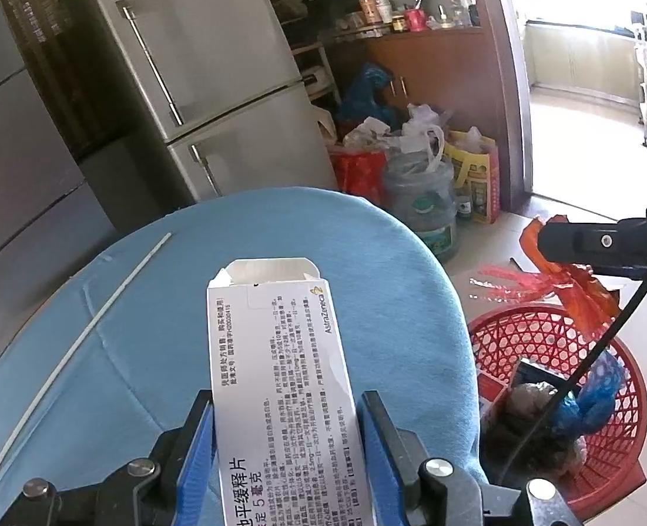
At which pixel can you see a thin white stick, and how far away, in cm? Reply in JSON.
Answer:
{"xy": [74, 348], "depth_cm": 45.5}

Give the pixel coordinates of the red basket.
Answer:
(636, 415)

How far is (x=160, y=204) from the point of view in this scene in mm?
1499

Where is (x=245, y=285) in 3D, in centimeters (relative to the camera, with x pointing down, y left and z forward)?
(0.8, 2.8, 12.9)

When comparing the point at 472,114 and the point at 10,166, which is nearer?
the point at 10,166

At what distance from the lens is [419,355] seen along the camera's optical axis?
30.7 centimetres

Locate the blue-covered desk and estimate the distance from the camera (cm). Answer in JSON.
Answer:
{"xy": [145, 362], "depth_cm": 39.1}

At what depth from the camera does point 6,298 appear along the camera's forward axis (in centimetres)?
62.7

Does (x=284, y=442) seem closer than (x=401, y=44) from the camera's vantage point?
Yes

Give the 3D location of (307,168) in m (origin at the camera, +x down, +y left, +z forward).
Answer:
(-0.329, 0.050, 1.219)

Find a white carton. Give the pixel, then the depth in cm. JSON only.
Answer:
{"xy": [285, 408], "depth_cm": 10.6}

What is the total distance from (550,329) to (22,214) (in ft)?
3.379

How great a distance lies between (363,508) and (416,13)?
167.6 cm

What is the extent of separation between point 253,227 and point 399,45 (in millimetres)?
1249

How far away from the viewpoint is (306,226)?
1.779ft

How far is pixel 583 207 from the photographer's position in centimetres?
134.4

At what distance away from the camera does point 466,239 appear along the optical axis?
1369mm

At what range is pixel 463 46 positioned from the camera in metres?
1.155

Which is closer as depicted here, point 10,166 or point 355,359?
point 355,359

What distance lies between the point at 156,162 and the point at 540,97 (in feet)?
11.180

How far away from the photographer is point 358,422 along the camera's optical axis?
107mm
